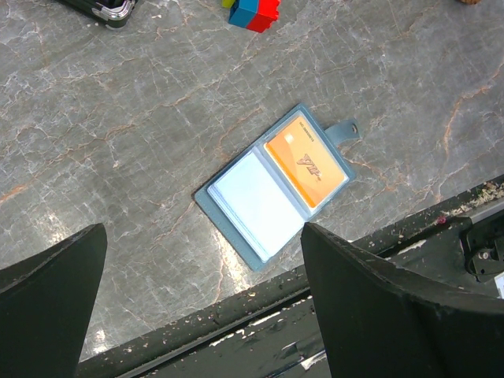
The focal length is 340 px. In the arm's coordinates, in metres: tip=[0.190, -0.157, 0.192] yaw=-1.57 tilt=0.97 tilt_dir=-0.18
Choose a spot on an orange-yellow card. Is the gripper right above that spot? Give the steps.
Orange-yellow card: at (296, 149)
Spot straight below the gripper: (156, 222)
Error right in the image: about 0.144 m
Error up in the image: about 0.075 m
Image right, in the arm's axes = (cos(yaw), sin(yaw)) = (cos(-1.57), sin(-1.57)) = (0.001, -1.000)
Image up, in the arm's axes = (-sin(yaw), cos(yaw)) = (1.000, 0.001)
Move = error right * image right + error up * image up = 0.144 * (0.001, -1.000) + 0.075 * (1.000, 0.001) = (0.075, -0.144) m
New position = tip + move = (0.190, -0.157) + (0.075, -0.144) = (0.265, -0.301) m
Distance to move = sqrt(0.075^2 + (-0.144)^2) = 0.162 m
Lined up (within 0.02 m)? 0.162 >= 0.02, so no
